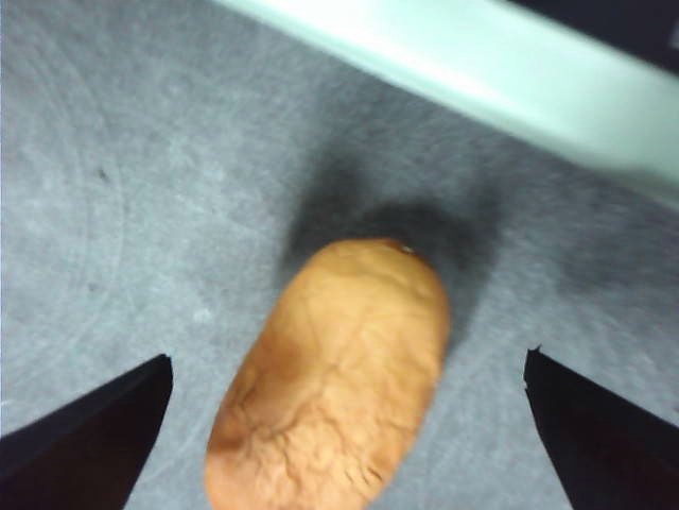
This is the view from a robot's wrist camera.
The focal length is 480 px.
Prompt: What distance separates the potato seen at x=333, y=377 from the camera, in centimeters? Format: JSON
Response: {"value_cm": 11.4}

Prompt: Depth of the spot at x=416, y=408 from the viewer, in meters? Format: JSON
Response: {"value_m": 0.117}

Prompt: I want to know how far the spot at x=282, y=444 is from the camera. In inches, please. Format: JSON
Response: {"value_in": 4.6}

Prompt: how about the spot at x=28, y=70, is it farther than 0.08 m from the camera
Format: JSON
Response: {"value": true}

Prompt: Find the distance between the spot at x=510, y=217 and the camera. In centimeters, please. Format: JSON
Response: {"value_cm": 14.6}

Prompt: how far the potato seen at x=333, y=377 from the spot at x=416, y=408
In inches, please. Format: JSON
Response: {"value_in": 0.9}

